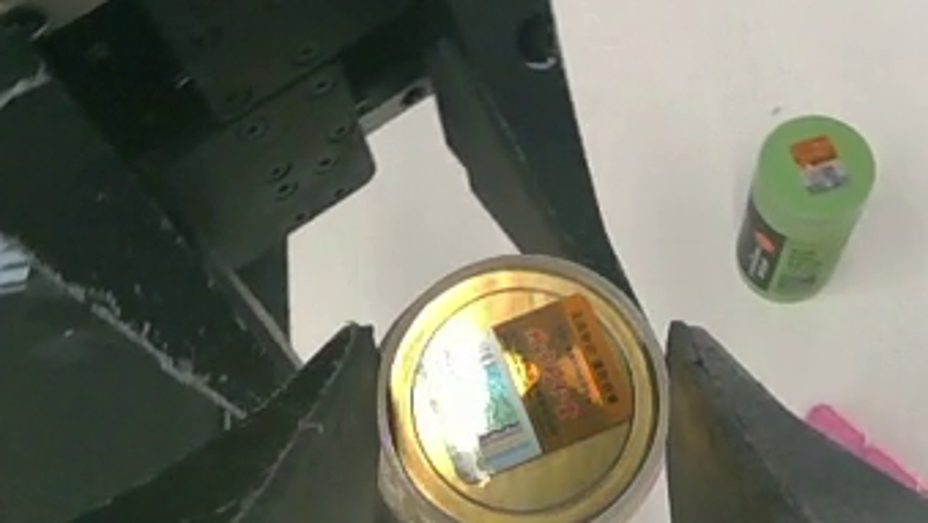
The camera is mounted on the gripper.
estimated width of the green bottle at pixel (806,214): 4.6 cm
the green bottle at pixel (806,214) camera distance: 44.3 cm
